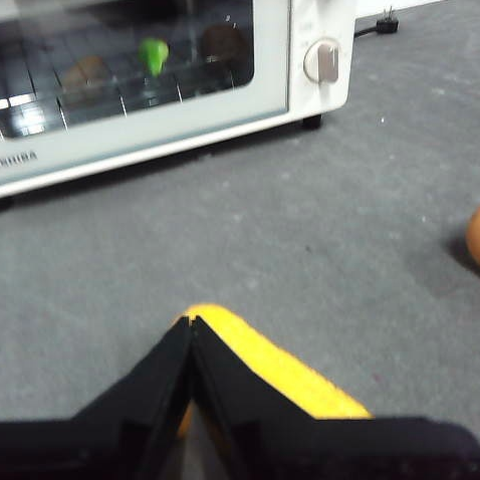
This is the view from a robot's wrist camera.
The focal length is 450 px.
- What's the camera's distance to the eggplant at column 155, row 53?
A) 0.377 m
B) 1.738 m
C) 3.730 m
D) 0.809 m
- A
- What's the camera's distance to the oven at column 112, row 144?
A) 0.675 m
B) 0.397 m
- B
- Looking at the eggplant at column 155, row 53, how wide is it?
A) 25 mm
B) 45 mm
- A
